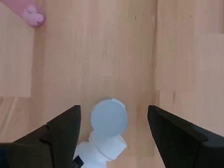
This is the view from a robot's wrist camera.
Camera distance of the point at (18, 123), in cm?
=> 16.2 cm.
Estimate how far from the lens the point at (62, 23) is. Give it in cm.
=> 16.8 cm.
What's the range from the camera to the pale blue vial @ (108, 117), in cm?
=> 10.5 cm.
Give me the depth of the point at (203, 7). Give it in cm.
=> 17.5 cm.
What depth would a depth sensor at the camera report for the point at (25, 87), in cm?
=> 16.4 cm.
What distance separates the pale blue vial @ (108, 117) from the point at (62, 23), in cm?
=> 12.4 cm.
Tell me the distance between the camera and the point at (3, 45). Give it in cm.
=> 16.5 cm.
